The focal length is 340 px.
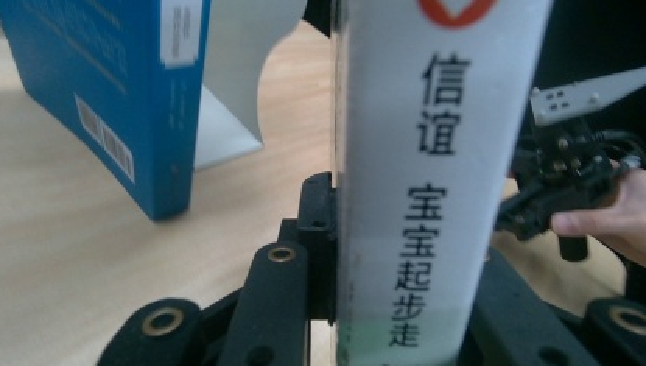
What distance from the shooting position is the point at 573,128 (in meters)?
0.25

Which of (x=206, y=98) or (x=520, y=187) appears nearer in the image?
(x=520, y=187)

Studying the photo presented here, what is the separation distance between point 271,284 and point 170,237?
191mm

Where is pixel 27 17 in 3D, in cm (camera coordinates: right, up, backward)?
(-18.7, 10.4, -21.2)

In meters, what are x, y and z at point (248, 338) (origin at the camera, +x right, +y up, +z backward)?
(-0.012, -0.024, -0.053)

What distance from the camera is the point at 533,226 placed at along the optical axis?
27.1cm

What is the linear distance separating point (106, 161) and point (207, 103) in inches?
4.86

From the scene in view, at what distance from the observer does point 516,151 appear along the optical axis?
0.31 meters

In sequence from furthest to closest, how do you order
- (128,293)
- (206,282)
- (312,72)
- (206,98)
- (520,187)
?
(312,72)
(206,98)
(520,187)
(206,282)
(128,293)

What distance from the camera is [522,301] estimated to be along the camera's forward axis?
6.0 centimetres

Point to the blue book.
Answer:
(100, 89)

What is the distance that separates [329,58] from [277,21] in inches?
10.59

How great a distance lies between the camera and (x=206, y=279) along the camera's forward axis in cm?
21.9

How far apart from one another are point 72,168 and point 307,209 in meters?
0.23

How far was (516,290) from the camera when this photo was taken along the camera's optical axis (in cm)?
6.3

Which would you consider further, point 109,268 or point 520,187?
point 520,187

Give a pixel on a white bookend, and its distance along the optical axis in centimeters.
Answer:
(234, 89), 32.4 centimeters

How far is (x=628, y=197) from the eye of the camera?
24.8 centimetres

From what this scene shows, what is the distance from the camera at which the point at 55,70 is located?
223mm
